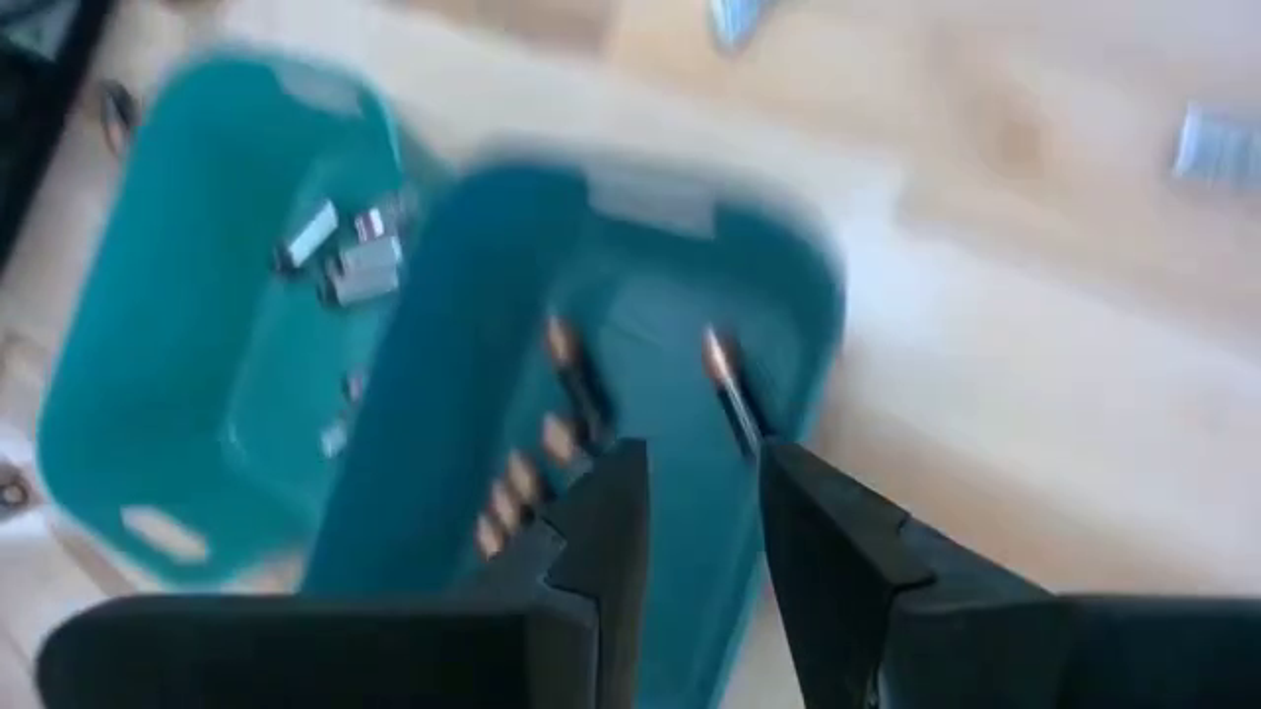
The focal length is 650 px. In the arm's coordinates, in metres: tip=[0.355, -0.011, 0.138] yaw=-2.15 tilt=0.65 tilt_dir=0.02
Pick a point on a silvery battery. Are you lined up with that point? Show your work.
Silvery battery: at (1218, 144)
Where the gripper would land if lowered vertically: (819, 469)
Error right in the image ≈ 0.132 m
Error up in the image ≈ 0.105 m
Image right, in the arm's axes = (cos(yaw), sin(yaw)) = (cos(-2.15), sin(-2.15)) = (-0.547, -0.837)
Image up, in the arm's axes = (-sin(yaw), cos(yaw)) = (0.837, -0.547)
Move = error right * image right + error up * image up = 0.132 * (-0.547, -0.837) + 0.105 * (0.837, -0.547) = (0.016, -0.168) m
Goal = tip + move = (0.355, -0.011) + (0.016, -0.168) = (0.371, -0.179) m
Distance to move = sqrt(0.016^2 + (-0.168)^2) = 0.169 m
Lined up (within 0.02 m)? 0.169 >= 0.02, so no
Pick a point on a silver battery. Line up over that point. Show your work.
Silver battery: at (296, 253)
Where the gripper would land if lowered vertically: (819, 469)
Error right in the image ≈ -0.256 m
Error up in the image ≈ 0.111 m
Image right, in the arm's axes = (cos(yaw), sin(yaw)) = (cos(-2.15), sin(-2.15)) = (-0.547, -0.837)
Image up, in the arm's axes = (-sin(yaw), cos(yaw)) = (0.837, -0.547)
Move = error right * image right + error up * image up = -0.256 * (-0.547, -0.837) + 0.111 * (0.837, -0.547) = (0.233, 0.154) m
Goal = tip + move = (0.355, -0.011) + (0.233, 0.154) = (0.588, 0.143) m
Distance to move = sqrt(0.233^2 + 0.154^2) = 0.279 m
Lined up before the move (within 0.02 m)? 0.279 >= 0.02, so no
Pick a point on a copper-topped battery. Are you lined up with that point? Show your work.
Copper-topped battery: at (580, 381)
Where the gripper would land if lowered vertically: (819, 469)
Error right in the image ≈ -0.093 m
Error up in the image ≈ 0.037 m
Image right, in the arm's axes = (cos(yaw), sin(yaw)) = (cos(-2.15), sin(-2.15)) = (-0.547, -0.837)
Image up, in the arm's axes = (-sin(yaw), cos(yaw)) = (0.837, -0.547)
Move = error right * image right + error up * image up = -0.093 * (-0.547, -0.837) + 0.037 * (0.837, -0.547) = (0.082, 0.058) m
Goal = tip + move = (0.355, -0.011) + (0.082, 0.058) = (0.437, 0.047) m
Distance to move = sqrt(0.082^2 + 0.058^2) = 0.100 m
Lined up (within 0.02 m)? 0.100 >= 0.02, so no
